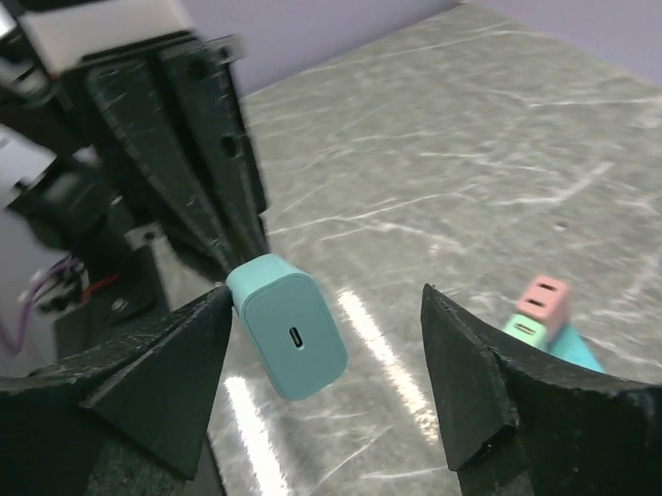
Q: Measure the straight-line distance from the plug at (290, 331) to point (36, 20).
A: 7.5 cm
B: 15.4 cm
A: B
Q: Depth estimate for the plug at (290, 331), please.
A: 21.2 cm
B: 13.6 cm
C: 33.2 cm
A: B
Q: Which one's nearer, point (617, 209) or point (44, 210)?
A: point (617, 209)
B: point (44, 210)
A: B
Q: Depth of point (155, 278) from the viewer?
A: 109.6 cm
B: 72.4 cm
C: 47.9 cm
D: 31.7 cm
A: C
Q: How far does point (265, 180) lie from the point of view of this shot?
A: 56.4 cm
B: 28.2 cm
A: A
